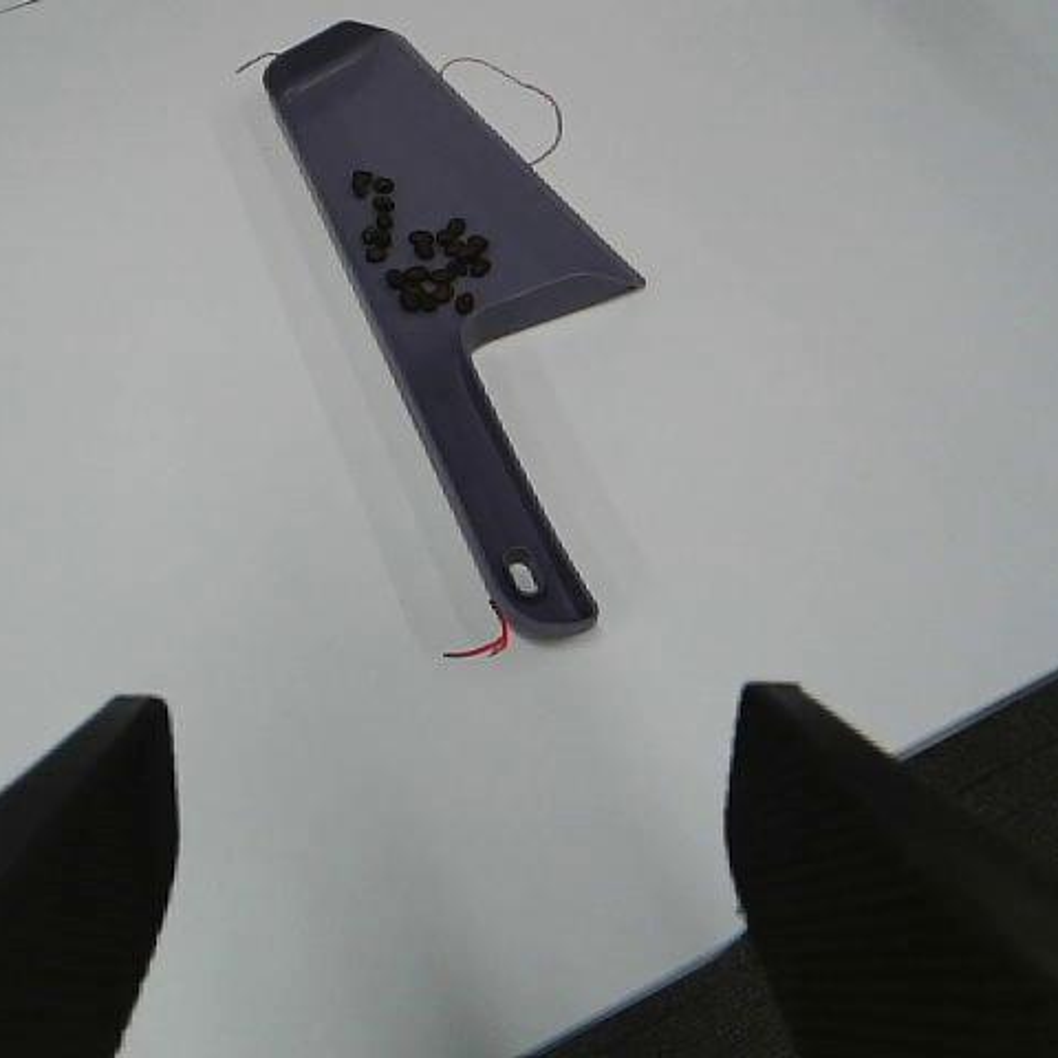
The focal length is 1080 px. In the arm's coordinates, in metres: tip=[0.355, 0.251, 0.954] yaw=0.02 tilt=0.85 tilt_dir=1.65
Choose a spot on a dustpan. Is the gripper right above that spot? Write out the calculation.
Dustpan: at (450, 221)
Going straight down, the gripper lands at: (477, 954)
Gap right in the image ≈ -0.011 m
Gap up in the image ≈ 0.294 m
Image right, in the arm's axes = (cos(yaw), sin(yaw)) = (cos(0.02), sin(0.02)) = (1.000, 0.020)
Image up, in the arm's axes = (-sin(yaw), cos(yaw)) = (-0.020, 1.000)
Move = gap right × image right + gap up × image up = -0.011 × (1.000, 0.020) + 0.294 × (-0.020, 1.000) = (-0.017, 0.294) m
Target = tip + move = (0.355, 0.251) + (-0.017, 0.294) = (0.338, 0.545) m
Distance to move = √((-0.017)² + 0.294²) = 0.294 m
Lined up (within 0.02 m)? 0.294 ≥ 0.02, so no
